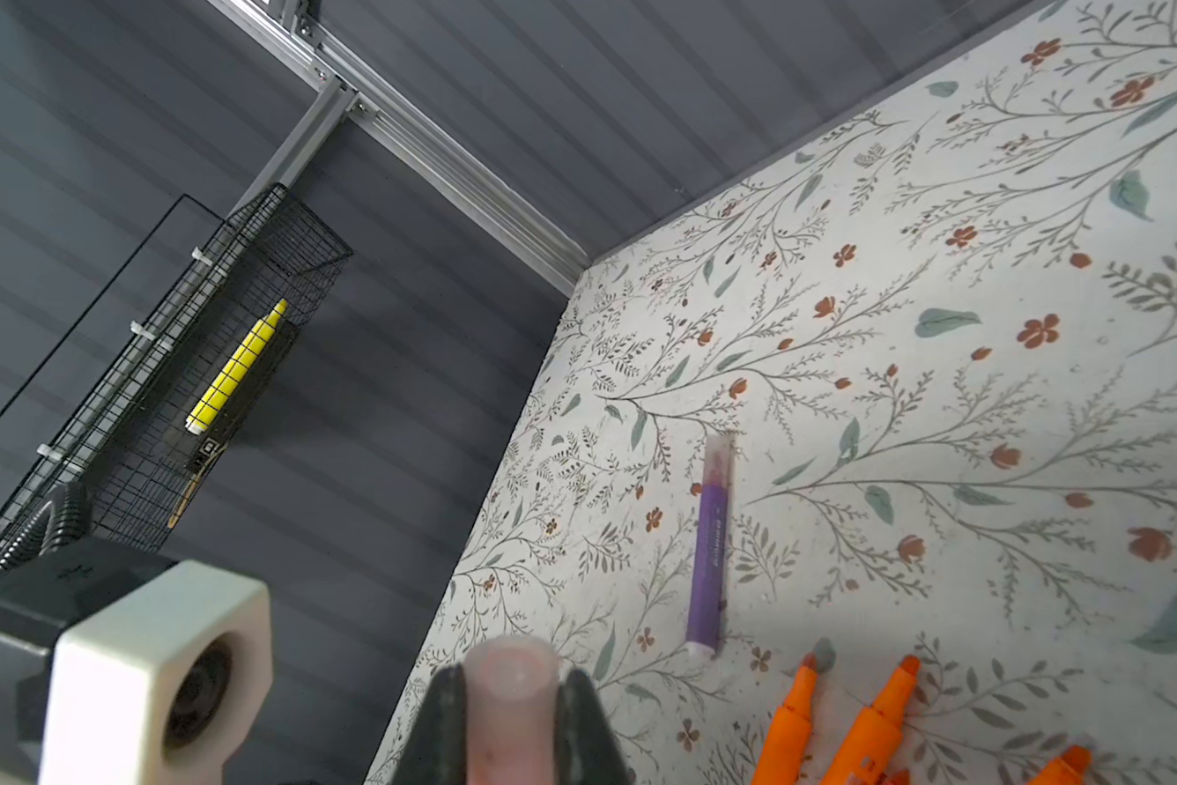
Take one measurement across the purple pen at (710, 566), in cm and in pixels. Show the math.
Physical size ≈ 13.1 cm
Endpoints: (702, 650), (723, 432)
Apparent size = sqrt((723 - 702)^2 + (650 - 432)^2) = 219 px
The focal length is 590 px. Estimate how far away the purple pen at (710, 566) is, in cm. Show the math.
Distance from the camera = focal length * physical size / apparent size = 590 * 13.1 / 219 = 35.3 cm
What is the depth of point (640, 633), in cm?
37.4
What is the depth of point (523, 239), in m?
0.81
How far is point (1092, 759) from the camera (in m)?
0.19
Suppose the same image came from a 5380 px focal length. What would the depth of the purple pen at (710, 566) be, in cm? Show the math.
Distance from the camera = focal length * physical size / apparent size = 5380 * 13.1 / 219 = 321.8 cm
